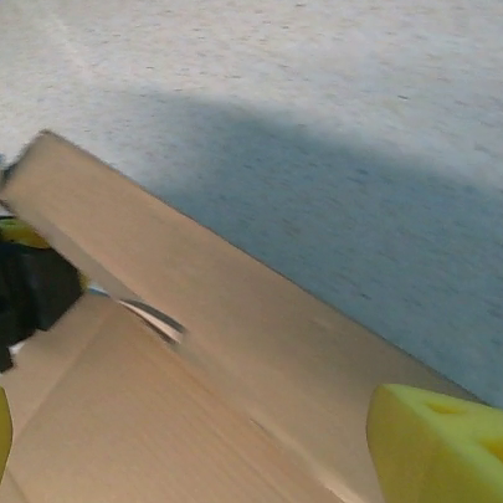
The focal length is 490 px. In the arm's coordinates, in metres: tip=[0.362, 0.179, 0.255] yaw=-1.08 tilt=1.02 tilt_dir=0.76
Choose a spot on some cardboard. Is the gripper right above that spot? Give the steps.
Cardboard: at (271, 399)
Going straight down, the gripper lands at: (295, 446)
Error right in the picture ≈ -0.006 m
Error up in the picture ≈ 0.016 m
Picture right, in the arm's axes = (cos(yaw), sin(yaw)) = (cos(-1.08), sin(-1.08)) = (0.471, -0.882)
Picture up, in the arm's axes = (-sin(yaw), cos(yaw)) = (0.882, 0.471)
Move = error right × picture right + error up × picture up = -0.006 × (0.471, -0.882) + 0.016 × (0.882, 0.471) = (0.011, 0.013) m
New position = tip + move = (0.362, 0.179) + (0.011, 0.013) = (0.373, 0.192) m
Distance to move = √(0.011² + 0.013²) = 0.017 m
Lined up (within 0.02 m)? 0.017 < 0.02, so yes
